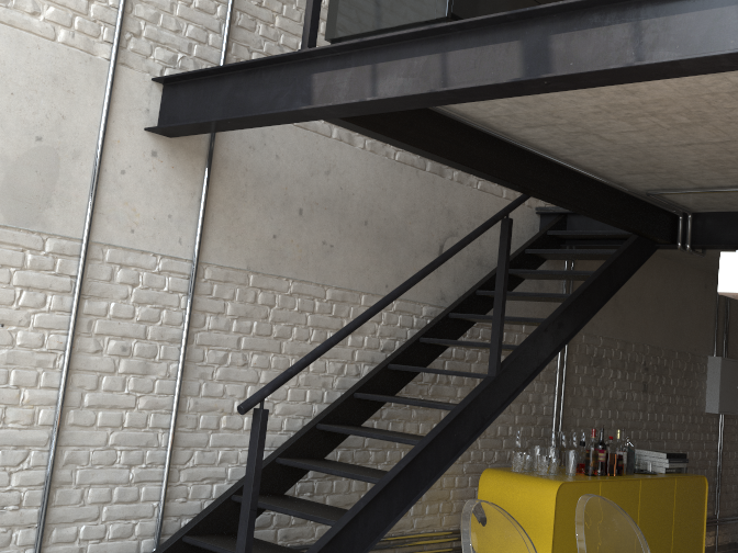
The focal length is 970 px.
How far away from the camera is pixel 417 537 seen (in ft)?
18.9

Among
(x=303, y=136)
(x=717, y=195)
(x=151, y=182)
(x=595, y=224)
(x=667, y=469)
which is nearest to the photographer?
(x=151, y=182)

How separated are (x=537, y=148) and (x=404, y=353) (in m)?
1.38

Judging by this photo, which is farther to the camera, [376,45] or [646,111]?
[646,111]

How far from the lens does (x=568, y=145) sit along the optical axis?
183 inches

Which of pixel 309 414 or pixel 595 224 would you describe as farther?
pixel 595 224

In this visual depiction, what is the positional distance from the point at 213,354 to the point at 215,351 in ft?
0.07

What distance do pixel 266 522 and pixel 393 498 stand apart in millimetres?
965

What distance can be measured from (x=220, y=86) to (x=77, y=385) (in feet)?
4.56

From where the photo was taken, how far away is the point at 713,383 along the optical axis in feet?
29.1

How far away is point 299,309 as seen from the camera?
5.06 meters

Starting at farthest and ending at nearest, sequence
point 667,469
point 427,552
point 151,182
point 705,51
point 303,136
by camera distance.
point 667,469 > point 427,552 > point 303,136 > point 151,182 > point 705,51

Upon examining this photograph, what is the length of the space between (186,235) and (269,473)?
1180mm

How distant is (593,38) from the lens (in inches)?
114

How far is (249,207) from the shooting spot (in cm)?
479

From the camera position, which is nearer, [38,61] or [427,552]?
[38,61]

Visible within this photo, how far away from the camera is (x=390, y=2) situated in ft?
11.6

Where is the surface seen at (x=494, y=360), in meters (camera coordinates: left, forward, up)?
(-0.62, 4.77, -0.41)

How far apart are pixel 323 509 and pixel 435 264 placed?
118 centimetres

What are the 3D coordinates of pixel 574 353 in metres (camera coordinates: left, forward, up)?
(-1.51, 7.14, -0.57)

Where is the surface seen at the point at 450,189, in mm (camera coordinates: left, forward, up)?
(-508, 5989, 542)

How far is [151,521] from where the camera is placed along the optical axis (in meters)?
4.43

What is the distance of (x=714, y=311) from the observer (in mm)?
9012
